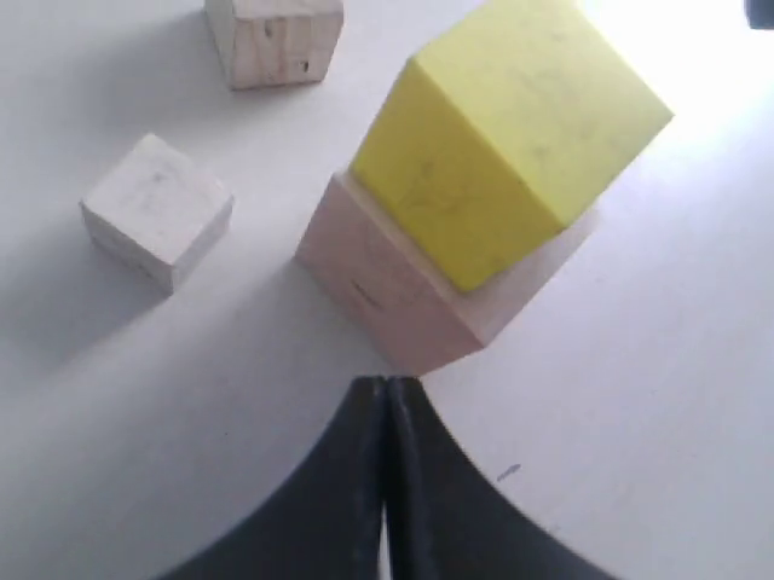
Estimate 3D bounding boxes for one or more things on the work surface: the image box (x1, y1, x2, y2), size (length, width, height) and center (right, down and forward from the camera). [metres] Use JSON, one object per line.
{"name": "white wooden block", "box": [81, 135, 233, 292], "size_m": [0.042, 0.041, 0.040], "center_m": [-0.090, -0.026, 0.239]}

